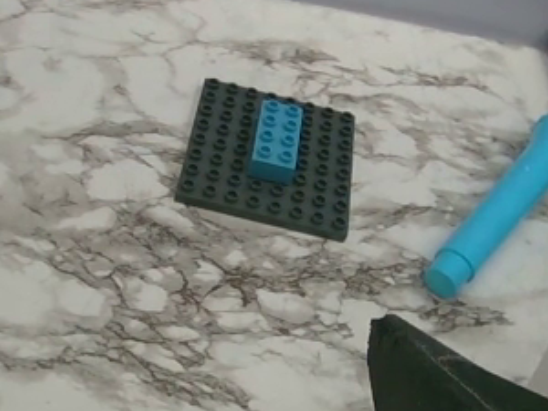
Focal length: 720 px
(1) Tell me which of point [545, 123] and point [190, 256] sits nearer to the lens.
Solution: Point [190, 256]
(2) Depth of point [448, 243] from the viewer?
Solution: 52.3 centimeters
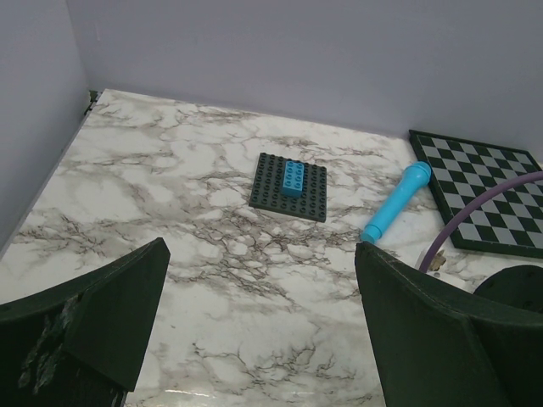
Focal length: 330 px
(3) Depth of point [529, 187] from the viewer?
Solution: 69.8 centimeters
